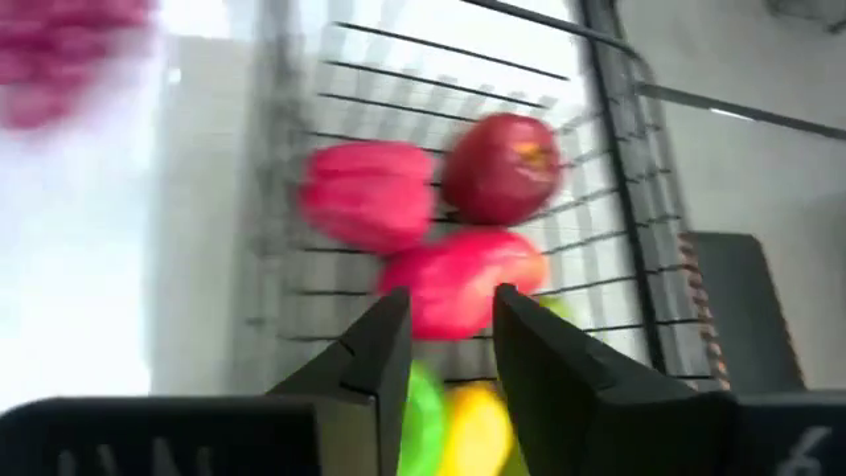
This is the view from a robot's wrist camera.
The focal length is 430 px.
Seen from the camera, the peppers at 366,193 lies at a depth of 23.9 centimetres.
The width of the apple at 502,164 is 7.6 centimetres.
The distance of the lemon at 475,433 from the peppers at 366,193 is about 14.4 centimetres.
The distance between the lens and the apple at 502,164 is 25.4 centimetres.
